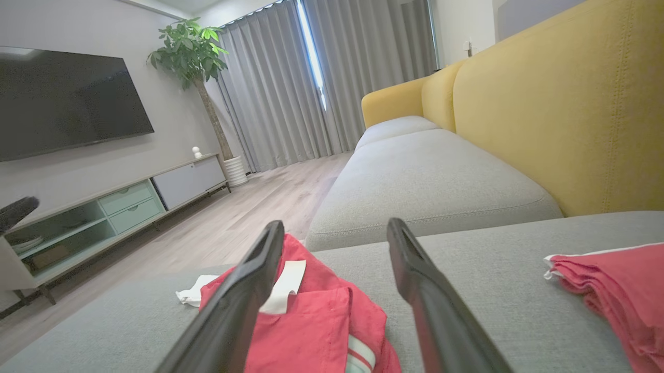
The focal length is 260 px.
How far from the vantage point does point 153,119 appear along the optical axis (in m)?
2.634

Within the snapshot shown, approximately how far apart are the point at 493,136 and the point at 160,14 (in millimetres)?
3856

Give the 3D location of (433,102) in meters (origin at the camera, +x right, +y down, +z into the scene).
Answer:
(0.717, -0.749, 1.810)

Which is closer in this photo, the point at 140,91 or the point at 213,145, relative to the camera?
the point at 140,91

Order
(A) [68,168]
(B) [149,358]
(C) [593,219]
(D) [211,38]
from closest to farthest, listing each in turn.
1. (B) [149,358]
2. (C) [593,219]
3. (A) [68,168]
4. (D) [211,38]

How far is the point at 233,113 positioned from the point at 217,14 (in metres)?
1.266

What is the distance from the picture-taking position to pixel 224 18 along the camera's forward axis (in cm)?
332.7

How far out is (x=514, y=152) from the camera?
70.9 centimetres

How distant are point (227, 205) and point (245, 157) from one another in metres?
1.749

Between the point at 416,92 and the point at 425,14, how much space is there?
130.3 cm

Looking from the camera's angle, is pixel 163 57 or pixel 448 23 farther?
pixel 163 57

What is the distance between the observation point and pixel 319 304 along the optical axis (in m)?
0.210

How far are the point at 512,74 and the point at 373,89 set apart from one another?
2950 mm

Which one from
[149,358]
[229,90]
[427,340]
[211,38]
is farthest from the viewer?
[229,90]

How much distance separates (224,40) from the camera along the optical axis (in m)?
3.489

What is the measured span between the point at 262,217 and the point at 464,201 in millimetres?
1589

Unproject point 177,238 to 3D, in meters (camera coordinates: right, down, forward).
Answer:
(-1.208, 0.244, 1.967)

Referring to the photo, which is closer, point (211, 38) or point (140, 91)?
point (140, 91)

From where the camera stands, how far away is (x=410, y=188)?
2.078 ft

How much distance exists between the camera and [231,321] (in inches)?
2.59

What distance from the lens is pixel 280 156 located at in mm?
3956

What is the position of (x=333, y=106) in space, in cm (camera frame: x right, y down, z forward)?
(1.5, -140.2, 354.3)

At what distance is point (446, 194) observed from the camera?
57.0 cm
